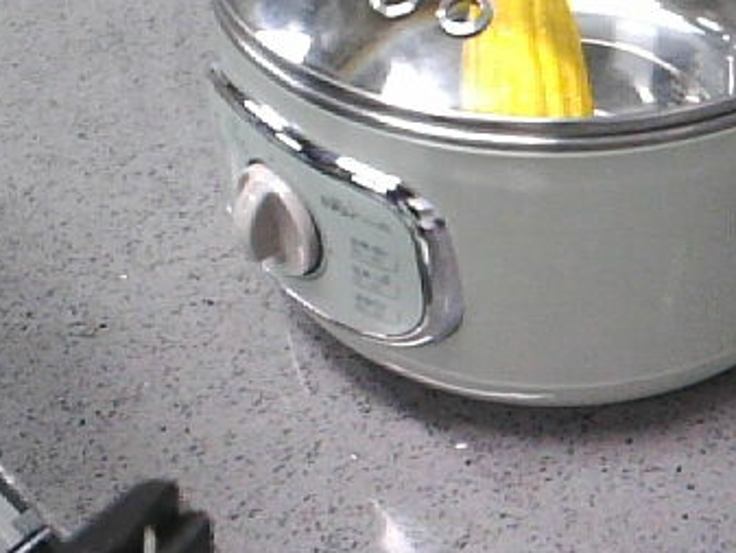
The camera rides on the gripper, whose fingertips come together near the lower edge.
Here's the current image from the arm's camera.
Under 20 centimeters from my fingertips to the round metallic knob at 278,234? no
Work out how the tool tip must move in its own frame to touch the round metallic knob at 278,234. left: 7.1 centimeters, down: 4.4 centimeters and forward: 22.6 centimeters
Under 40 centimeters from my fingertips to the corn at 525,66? yes
